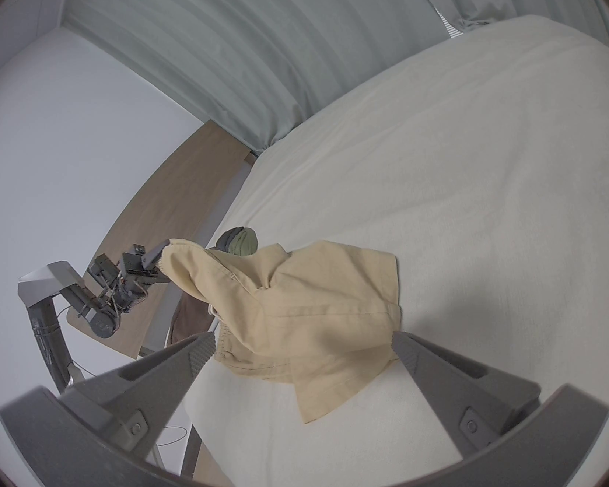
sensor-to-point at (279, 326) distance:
7 inches
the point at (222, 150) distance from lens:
47 inches
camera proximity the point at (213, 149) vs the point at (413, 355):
the point at (413, 355)
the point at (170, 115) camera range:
40 inches
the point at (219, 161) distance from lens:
45 inches
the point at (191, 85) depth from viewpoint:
37 inches
